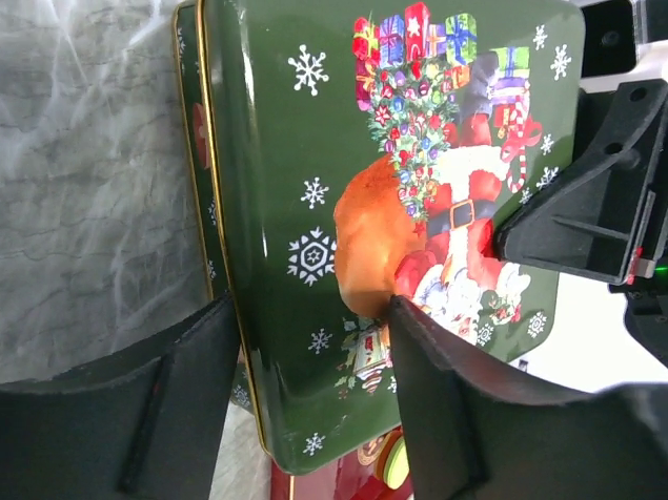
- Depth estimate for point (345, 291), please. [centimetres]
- 13.8cm or so.
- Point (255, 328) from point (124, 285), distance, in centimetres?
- I get 5.1cm.
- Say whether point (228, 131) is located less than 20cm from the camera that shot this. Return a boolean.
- True
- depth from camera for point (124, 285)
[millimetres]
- 140mm.
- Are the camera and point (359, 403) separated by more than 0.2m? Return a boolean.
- False
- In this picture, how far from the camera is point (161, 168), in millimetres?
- Roughly 142mm from the viewpoint.
